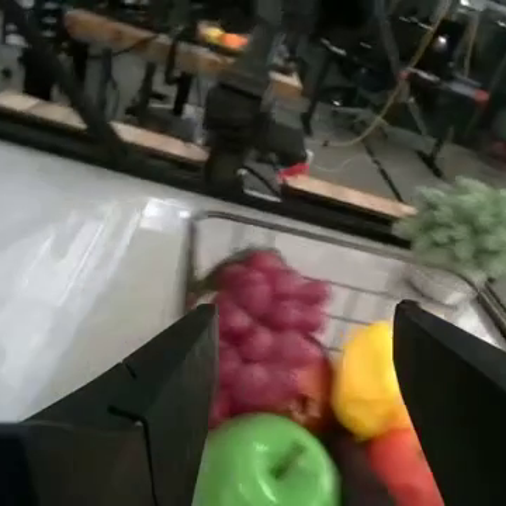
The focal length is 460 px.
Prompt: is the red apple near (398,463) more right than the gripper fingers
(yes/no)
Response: Yes

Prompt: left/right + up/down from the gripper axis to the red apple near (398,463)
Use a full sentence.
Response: To center the red apple near (398,463) on the tool axis, the gripper moves 5.9 centimeters right and 14.3 centimeters down.

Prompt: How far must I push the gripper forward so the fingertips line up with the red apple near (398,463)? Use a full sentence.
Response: Ignoring sideways offset, the red apple near (398,463) is ahead of the fingertips along the gripper's axis by 9.8 centimeters.

